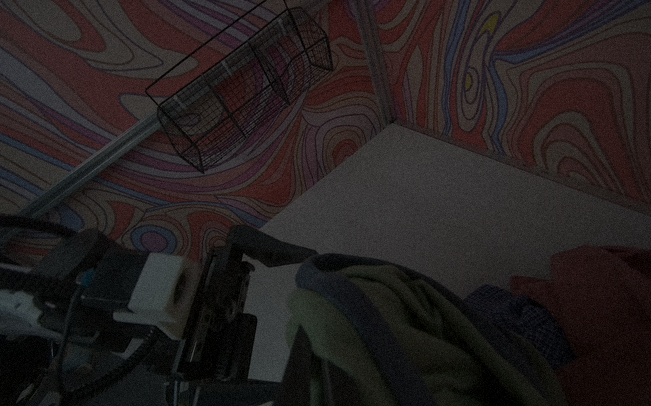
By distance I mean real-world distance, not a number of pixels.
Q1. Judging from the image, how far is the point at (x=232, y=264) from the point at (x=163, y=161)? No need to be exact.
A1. Approximately 49 cm.

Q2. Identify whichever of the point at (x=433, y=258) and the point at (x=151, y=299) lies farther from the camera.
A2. The point at (x=433, y=258).

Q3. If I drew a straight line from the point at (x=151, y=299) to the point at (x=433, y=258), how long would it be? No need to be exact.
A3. Approximately 43 cm.

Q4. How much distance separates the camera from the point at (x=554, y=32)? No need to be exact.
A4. Approximately 33 cm.

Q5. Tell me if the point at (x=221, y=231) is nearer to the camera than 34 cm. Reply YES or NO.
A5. NO.

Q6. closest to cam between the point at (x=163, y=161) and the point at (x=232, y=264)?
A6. The point at (x=232, y=264).

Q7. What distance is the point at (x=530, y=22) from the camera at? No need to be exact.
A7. Approximately 35 cm.

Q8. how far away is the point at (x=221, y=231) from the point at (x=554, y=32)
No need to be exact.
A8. Approximately 83 cm.

